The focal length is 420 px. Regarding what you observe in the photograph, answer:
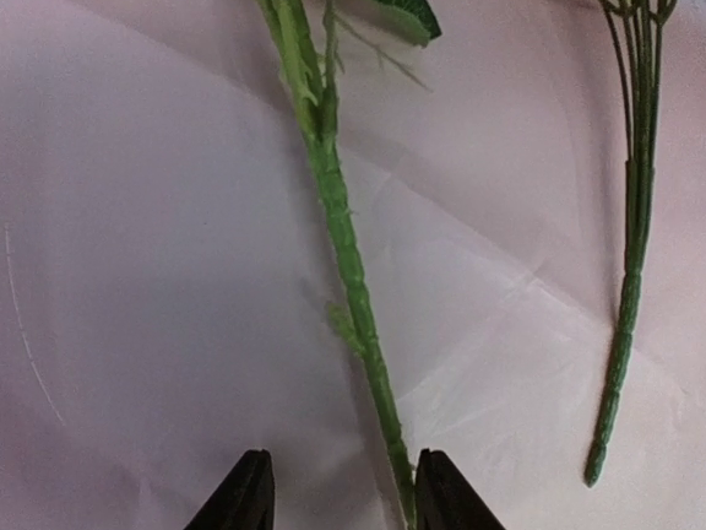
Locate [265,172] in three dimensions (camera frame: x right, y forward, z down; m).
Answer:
(-0.022, 0.101, -0.023)

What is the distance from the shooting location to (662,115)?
0.123 metres

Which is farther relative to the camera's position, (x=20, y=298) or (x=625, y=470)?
(x=625, y=470)

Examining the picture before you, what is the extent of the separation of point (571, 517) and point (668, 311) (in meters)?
0.079

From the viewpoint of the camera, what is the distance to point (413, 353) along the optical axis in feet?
0.343

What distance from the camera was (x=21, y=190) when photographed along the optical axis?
0.301 feet

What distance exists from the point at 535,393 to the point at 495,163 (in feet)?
0.218

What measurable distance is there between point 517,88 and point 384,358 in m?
0.089

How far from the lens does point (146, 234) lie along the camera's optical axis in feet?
0.317

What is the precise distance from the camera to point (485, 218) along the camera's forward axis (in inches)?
4.30

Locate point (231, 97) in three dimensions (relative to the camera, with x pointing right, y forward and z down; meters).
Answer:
(-0.032, 0.101, -0.044)

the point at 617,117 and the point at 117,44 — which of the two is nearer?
the point at 117,44

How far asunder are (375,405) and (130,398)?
0.064 metres

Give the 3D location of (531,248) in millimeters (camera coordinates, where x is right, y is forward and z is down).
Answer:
(50, 111, -5)

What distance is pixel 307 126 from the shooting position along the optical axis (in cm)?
9.5

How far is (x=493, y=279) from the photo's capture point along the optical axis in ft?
0.357

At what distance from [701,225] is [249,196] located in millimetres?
165

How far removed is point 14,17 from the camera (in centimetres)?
9.2

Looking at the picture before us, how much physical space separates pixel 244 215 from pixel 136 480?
7.8 cm

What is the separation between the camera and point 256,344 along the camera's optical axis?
99 millimetres
